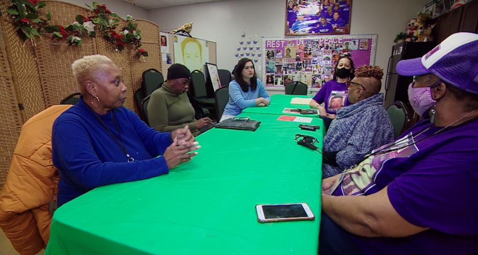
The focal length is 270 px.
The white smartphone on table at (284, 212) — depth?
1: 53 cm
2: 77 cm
2: 77 cm
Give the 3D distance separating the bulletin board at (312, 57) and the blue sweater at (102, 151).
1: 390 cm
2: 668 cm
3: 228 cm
1: 390 cm
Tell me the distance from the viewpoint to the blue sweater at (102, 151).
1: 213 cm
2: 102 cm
2: 102 cm
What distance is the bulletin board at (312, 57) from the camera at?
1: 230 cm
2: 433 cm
2: 433 cm
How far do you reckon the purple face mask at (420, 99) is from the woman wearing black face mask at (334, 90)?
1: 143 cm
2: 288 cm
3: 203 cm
1: 143 cm
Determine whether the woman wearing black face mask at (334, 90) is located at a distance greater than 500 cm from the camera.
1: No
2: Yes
1: No
